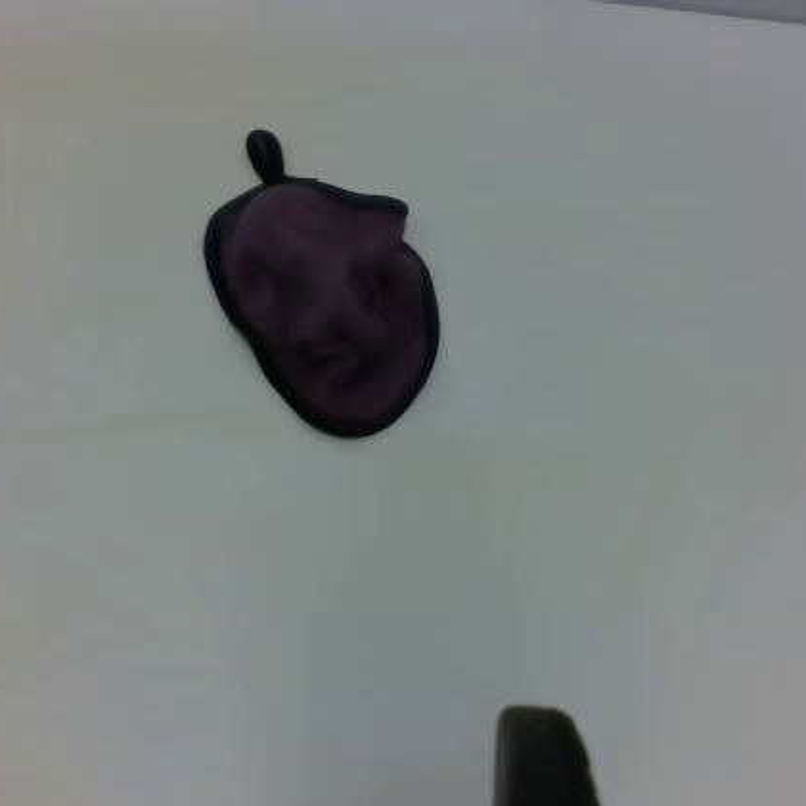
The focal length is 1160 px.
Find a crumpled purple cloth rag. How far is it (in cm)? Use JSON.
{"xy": [328, 305], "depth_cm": 58.3}
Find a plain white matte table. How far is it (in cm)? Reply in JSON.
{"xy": [649, 477], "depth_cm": 57.6}
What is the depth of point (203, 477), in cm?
55.1
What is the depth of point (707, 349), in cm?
62.3
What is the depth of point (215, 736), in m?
0.485
